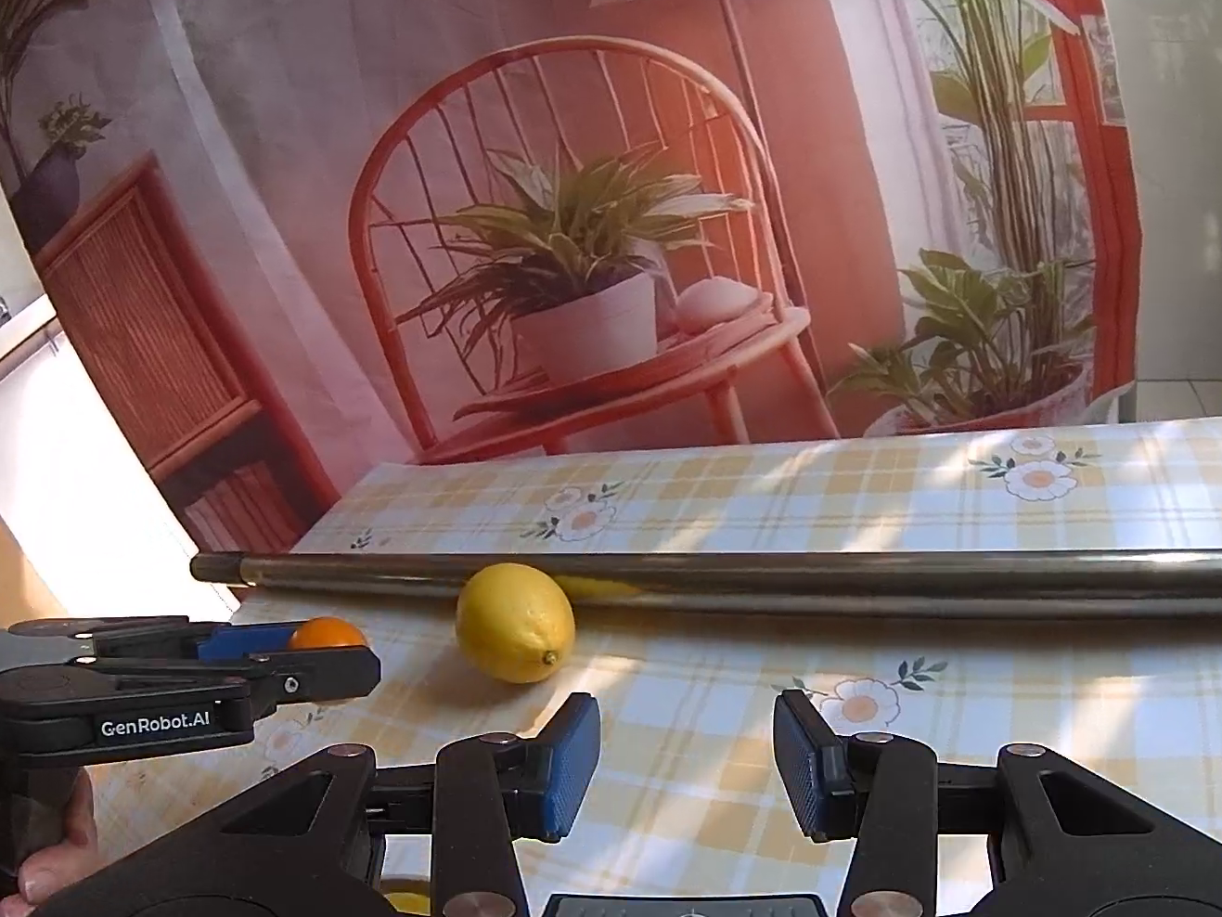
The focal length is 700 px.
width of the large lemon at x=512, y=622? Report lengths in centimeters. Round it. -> 6
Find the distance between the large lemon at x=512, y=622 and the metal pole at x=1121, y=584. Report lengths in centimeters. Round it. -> 25
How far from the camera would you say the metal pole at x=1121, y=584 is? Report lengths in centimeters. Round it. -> 23
